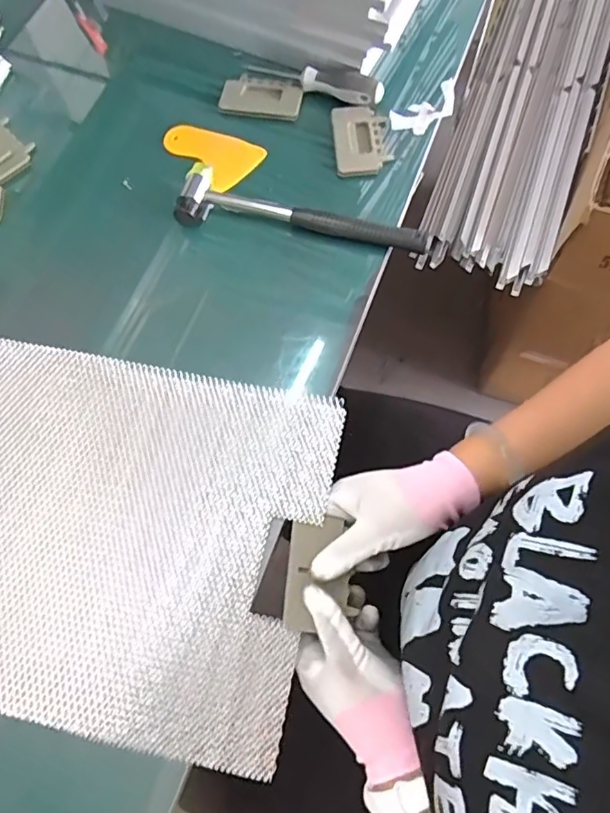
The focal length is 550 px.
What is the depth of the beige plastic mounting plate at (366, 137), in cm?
56.5
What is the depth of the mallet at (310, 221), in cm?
52.6
